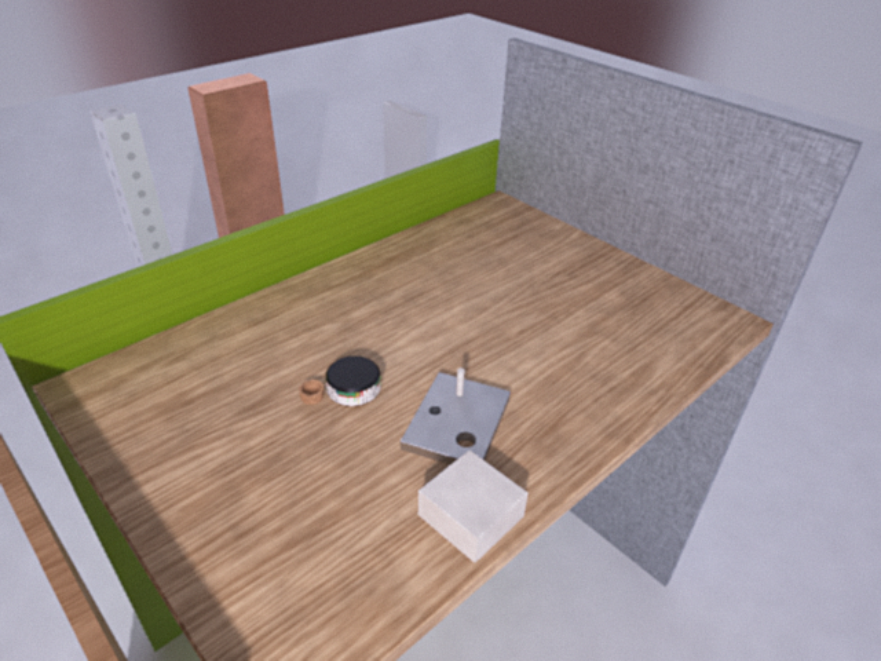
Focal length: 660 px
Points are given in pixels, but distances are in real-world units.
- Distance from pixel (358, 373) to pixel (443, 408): 14.3 cm
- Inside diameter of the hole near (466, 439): 3.0 cm
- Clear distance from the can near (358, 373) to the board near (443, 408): 7.5 cm
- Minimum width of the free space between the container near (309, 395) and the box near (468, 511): 25.3 cm
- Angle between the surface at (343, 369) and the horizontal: 0 deg
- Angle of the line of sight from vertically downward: 52 deg
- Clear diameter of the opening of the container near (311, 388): 3.0 cm
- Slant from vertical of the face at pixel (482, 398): 90 deg
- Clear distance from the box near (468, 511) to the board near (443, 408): 0.7 cm
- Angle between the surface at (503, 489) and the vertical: 90 deg
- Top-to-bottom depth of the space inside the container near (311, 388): 1.4 cm
